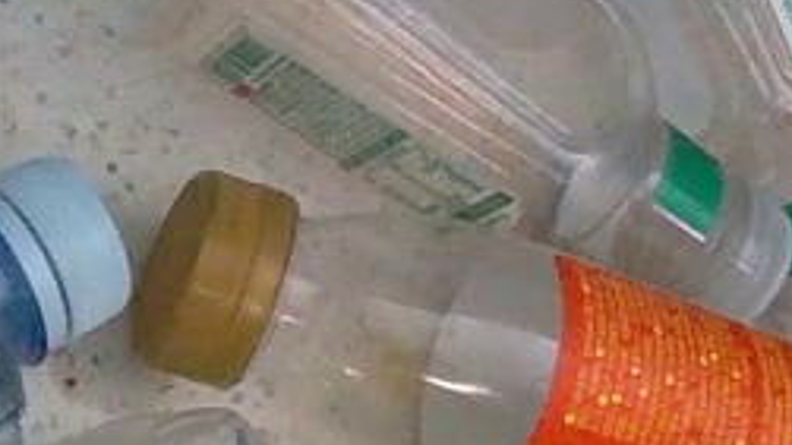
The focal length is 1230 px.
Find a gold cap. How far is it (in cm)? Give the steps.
Pixel: (216, 269)
Endpoints: (180, 372), (244, 180)
Size in pixels = sqrt((244 - 180)**2 + (372 - 180)**2) = 202 px
Real size ~ 3.7 cm
Depth = focal length * real size / size in pixels = 1230 * 3.7 / 202 = 22.5 cm
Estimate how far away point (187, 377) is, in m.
0.232
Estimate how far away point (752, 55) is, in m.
0.316
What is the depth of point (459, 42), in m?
0.255
